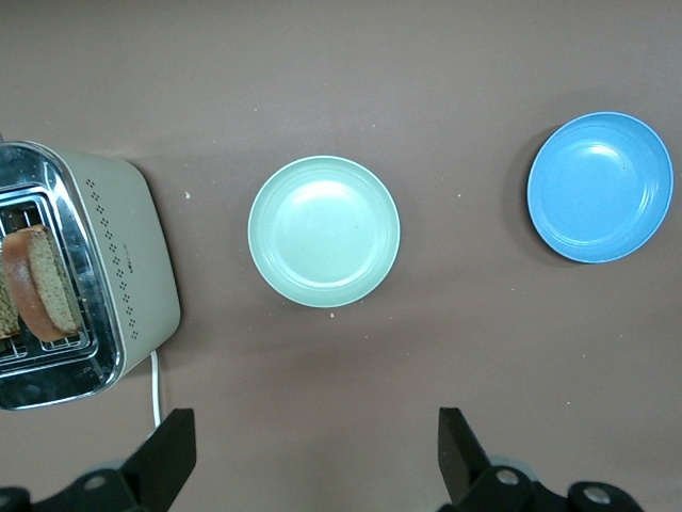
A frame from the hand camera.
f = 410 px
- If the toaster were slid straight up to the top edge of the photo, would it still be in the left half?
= yes
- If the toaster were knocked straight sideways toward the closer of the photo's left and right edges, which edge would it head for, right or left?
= left
